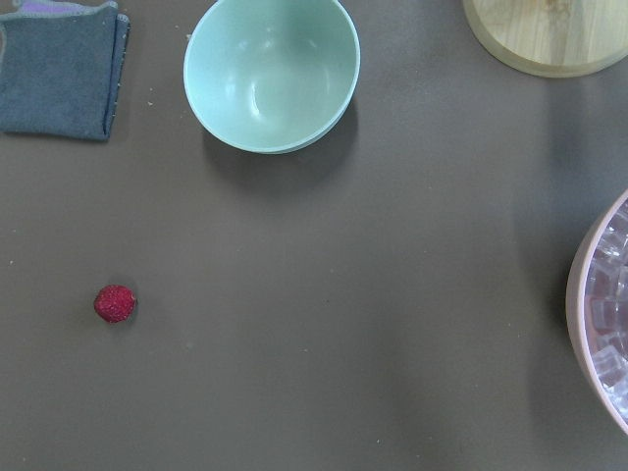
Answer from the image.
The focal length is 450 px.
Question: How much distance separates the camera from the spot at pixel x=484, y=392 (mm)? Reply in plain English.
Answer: The spot at pixel x=484, y=392 has a depth from the camera of 343 mm.

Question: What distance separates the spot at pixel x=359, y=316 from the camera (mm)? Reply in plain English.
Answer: The spot at pixel x=359, y=316 appears at a camera distance of 364 mm.

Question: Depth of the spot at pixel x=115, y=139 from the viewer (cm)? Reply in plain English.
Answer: The camera sees the spot at pixel x=115, y=139 at a depth of 41.5 cm.

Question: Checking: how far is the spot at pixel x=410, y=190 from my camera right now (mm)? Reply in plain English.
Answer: From the viewpoint of this photo, the spot at pixel x=410, y=190 is 367 mm away.

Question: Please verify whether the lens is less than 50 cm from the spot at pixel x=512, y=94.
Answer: yes

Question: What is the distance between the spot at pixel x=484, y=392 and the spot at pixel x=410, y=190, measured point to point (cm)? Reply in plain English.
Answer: The spot at pixel x=410, y=190 lies at a distance from the spot at pixel x=484, y=392 of about 16.5 cm.

